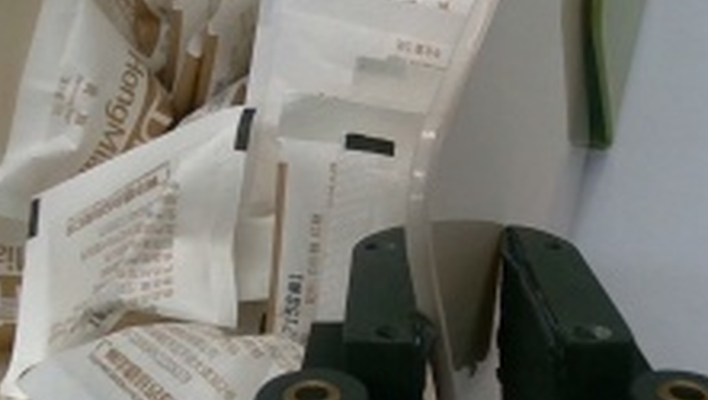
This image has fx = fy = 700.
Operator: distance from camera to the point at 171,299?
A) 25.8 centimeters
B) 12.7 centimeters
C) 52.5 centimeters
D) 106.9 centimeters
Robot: B
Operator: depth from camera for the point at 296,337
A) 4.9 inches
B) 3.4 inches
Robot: A
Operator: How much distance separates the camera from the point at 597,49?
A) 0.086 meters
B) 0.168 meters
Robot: B
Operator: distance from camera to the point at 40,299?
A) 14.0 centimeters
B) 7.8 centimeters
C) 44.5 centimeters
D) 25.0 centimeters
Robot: A
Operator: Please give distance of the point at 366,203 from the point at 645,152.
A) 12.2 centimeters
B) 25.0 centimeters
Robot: A
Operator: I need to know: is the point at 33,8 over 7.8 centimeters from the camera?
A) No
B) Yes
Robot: B
